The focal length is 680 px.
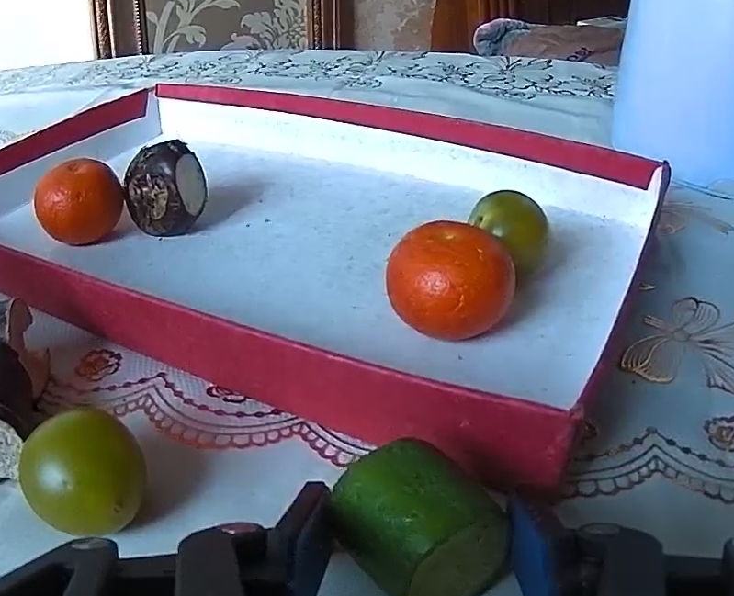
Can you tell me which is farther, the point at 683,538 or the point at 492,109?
the point at 492,109

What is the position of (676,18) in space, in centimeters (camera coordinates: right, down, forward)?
(17.5, -16.4, 34.3)

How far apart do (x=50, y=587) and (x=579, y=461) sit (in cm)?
14.8

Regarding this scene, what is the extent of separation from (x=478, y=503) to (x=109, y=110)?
36.0 centimetres

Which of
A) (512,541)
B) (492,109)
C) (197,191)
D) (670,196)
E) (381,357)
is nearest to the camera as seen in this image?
(512,541)

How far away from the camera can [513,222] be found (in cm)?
24.8

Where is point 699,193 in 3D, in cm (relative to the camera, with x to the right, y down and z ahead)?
(18.7, -6.1, 35.3)

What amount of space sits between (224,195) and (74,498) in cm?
21.8

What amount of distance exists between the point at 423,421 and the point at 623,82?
317 millimetres

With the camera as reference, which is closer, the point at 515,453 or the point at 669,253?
the point at 515,453

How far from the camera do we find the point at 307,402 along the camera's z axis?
0.197 metres

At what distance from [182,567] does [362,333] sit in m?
0.159

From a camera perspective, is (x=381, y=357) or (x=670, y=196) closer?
(x=381, y=357)

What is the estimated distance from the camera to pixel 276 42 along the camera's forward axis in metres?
1.084

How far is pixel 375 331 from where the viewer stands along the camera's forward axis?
9.42 inches

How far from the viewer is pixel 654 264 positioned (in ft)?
0.922

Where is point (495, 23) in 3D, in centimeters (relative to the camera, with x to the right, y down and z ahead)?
(22.1, -49.0, 113.5)

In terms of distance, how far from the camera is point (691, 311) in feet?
0.811

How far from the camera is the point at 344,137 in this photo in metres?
0.369

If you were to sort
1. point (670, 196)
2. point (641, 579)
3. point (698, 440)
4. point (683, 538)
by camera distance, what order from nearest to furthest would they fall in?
point (641, 579)
point (683, 538)
point (698, 440)
point (670, 196)

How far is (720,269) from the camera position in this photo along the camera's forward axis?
0.275 metres

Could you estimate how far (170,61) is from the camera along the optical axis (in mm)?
650

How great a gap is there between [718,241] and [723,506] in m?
0.176
